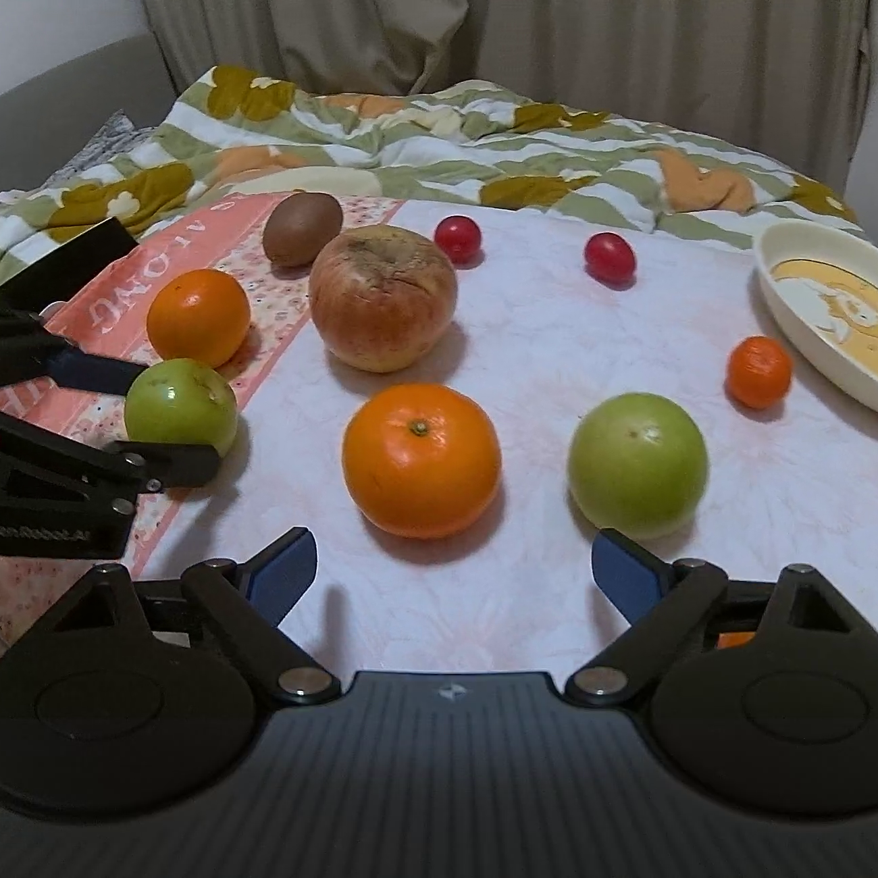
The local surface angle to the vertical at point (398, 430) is 74 deg.
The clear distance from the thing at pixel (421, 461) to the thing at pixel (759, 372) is 13.1 centimeters.
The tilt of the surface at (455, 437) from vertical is 69 deg.
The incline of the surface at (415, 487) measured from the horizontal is 46 deg.
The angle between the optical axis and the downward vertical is 38 deg.
